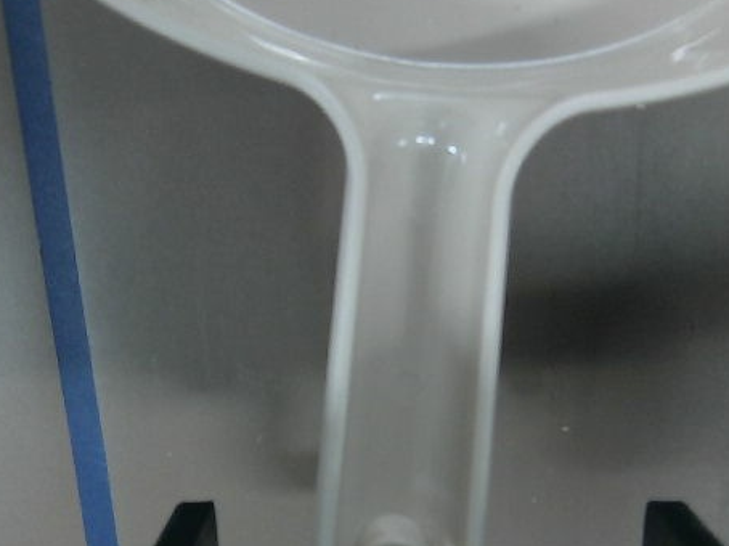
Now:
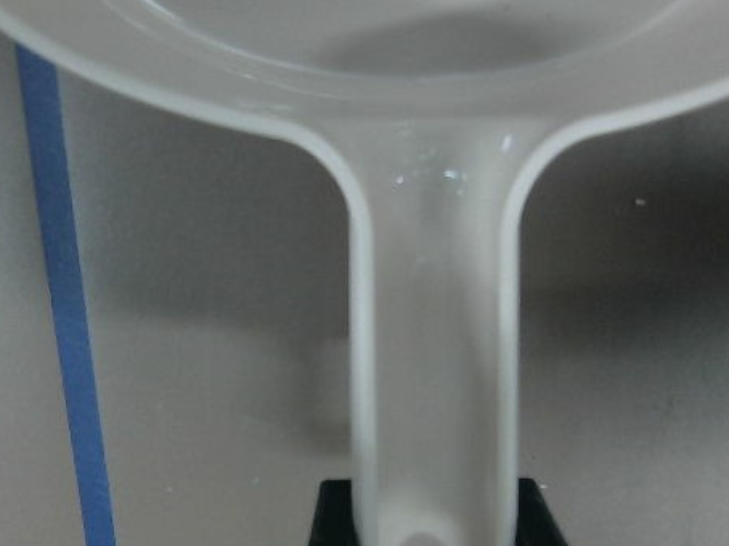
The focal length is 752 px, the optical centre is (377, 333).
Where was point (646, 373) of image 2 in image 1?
[664, 295]
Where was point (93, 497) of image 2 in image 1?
[90, 468]
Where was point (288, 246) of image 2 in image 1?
[281, 179]
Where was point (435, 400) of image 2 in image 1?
[439, 283]
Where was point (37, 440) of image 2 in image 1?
[30, 408]
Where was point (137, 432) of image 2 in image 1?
[133, 393]
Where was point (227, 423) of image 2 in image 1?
[227, 377]
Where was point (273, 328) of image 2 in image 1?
[271, 269]
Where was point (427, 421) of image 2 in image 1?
[432, 305]
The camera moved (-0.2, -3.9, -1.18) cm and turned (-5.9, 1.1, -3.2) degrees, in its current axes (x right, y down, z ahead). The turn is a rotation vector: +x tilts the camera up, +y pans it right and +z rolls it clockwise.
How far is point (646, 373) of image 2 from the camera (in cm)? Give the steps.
Same point in image 1: (664, 295)
Lens distortion: small
With the camera's turn undone = (664, 295) rotated by (5.9, -1.1, 3.2) degrees = (654, 233)
Parallax in y = 233 - 373 = -140 px
Pixels from centre = 233 - 333 = -100 px
Depth = (focal length * move down - pixels from centre * move ahead) / parallax = (752 * (-3.9) - (-100) * (-1.18)) / (-140) = (-2932.8 - 118) / (-140) = -3050.8 / (-140) = 21.8 cm
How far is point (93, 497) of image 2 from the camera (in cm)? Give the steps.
Same point in image 1: (90, 468)
Lens distortion: small
With the camera's turn undone = (90, 468) rotated by (5.9, -1.1, 3.2) degrees = (72, 374)
Parallax in y = 374 - 497 = -123 px
Pixels from centre = 374 - 333 = 41 px
Depth = (focal length * move down - pixels from centre * move ahead) / parallax = (752 * (-3.9) - 41 * (-1.18)) / (-123) = (-2932.8 - (-48.38)) / (-123) = -2884.42 / (-123) = 23.5 cm
